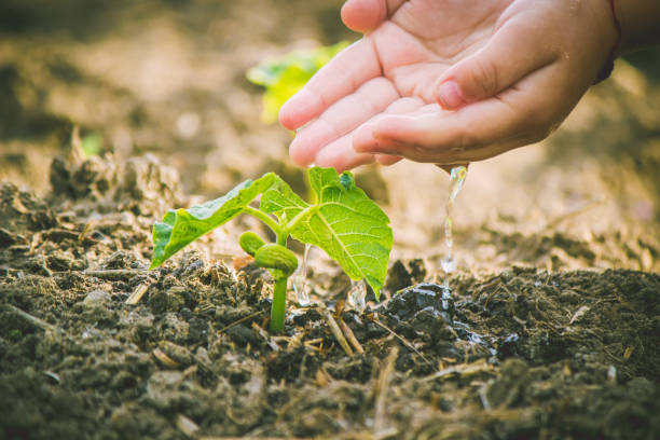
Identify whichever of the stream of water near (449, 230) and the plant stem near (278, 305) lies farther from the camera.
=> the stream of water
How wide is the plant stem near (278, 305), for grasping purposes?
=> 0.6 cm
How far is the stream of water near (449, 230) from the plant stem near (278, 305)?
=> 9.4 cm
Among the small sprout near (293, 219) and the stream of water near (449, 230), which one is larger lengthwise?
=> the small sprout
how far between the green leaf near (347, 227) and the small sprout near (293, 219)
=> 2.5 cm
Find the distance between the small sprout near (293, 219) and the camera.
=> 22.8 cm
